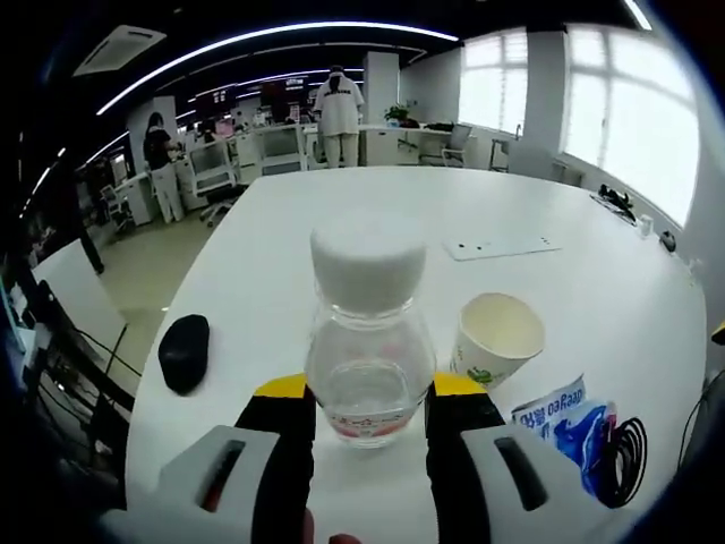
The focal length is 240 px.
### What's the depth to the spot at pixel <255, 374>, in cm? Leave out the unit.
20.0

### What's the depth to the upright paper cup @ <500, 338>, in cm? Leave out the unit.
15.3

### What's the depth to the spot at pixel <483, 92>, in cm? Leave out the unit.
250.9

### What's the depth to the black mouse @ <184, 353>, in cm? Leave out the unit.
18.1

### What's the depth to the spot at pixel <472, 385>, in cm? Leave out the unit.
8.6

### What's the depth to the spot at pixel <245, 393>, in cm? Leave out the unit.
18.2

